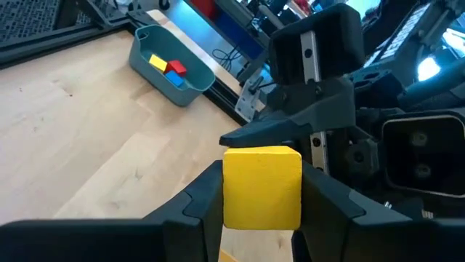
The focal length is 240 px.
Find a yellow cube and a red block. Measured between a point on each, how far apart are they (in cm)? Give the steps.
Yellow cube: pixel (157, 62), depth: about 42.9 cm
Red block: pixel (175, 66), depth: about 45.6 cm
Difference across the image: about 2.6 cm
Depth difference = 45.6 - 42.9 = 2.7 cm
Total distance = sqrt(difference across the image^2 + depth difference^2) = sqrt(2.6^2 + 2.7^2) = 3.7 cm
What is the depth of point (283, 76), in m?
0.178
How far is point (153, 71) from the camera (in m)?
0.409
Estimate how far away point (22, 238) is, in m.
0.035
